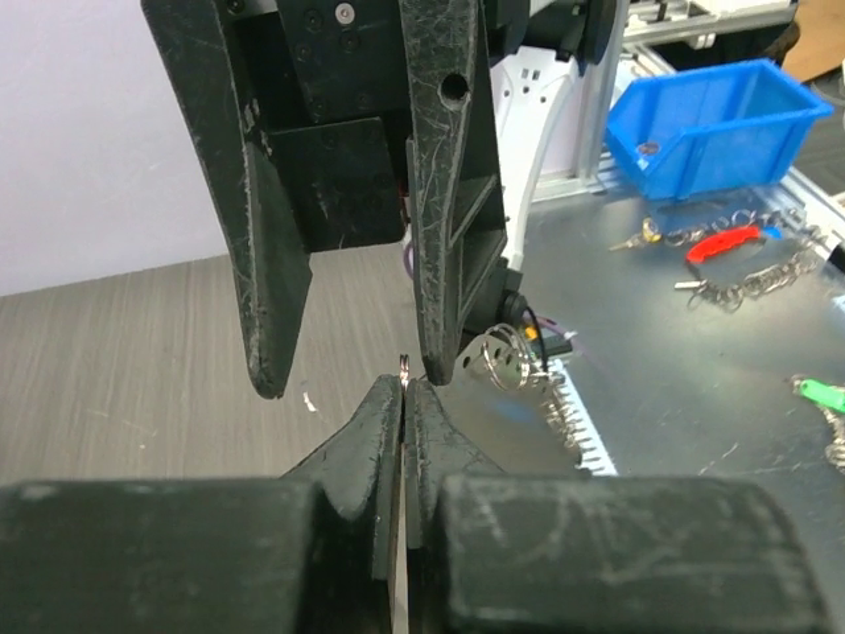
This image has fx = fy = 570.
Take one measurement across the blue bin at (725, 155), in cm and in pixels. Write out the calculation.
Physical span: about 18.4 cm
Edge pixels: (710, 67), (729, 188)
Span in the image = sqrt((729 - 710)^2 + (188 - 67)^2) = 122 px
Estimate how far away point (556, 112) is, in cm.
51.0
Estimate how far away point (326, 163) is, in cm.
19.9
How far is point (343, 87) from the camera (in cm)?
18.1
